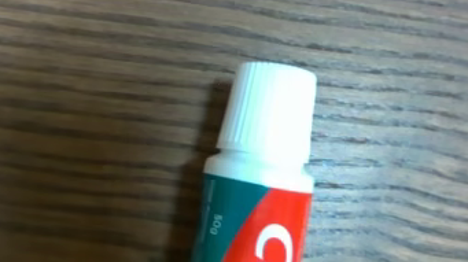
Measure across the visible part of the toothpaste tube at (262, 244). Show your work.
Actual span ≈ 2.0 cm
Endpoints: (199, 233), (301, 251)
Apparent span = √((301 - 199)² + (251 - 233)²) = 104 px
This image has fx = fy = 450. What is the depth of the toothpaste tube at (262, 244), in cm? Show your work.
Distance from the camera = focal length · actual span / apparent span = 450 · 2.0 / 104 = 8.7 cm
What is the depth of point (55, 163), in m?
0.105
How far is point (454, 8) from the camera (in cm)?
10.8
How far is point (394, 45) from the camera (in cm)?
10.7
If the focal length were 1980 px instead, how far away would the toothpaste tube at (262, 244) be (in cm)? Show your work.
Distance from the camera = focal length · actual span / apparent span = 1980 · 2.0 / 104 = 38.1 cm
